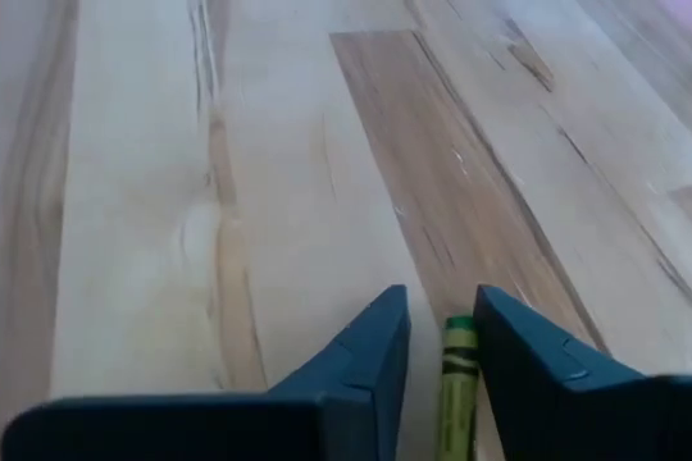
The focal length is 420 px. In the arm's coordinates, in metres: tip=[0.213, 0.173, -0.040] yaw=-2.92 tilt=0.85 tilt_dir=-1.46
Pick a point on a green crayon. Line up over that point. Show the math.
Green crayon: pixel (458, 383)
Where the gripper would land: (439, 303)
Offset right in the image ≈ -0.001 m
Offset up in the image ≈ -0.022 m
Image right, in the arm's axes = (cos(yaw), sin(yaw)) = (cos(-2.92), sin(-2.92)) = (-0.976, -0.220)
Image up, in the arm's axes = (-sin(yaw), cos(yaw)) = (0.220, -0.976)
Move = offset right × image right + offset up × image up = -0.001 × (-0.976, -0.220) + (-0.022) × (0.220, -0.976) = (-0.004, 0.022) m
Target = tip + move = (0.213, 0.173) + (-0.004, 0.022) = (0.209, 0.195) m
Distance to move = √((-0.004)² + 0.022²) = 0.022 m
Lined up already (within 0.02 m)? 0.022 ≥ 0.02, so no
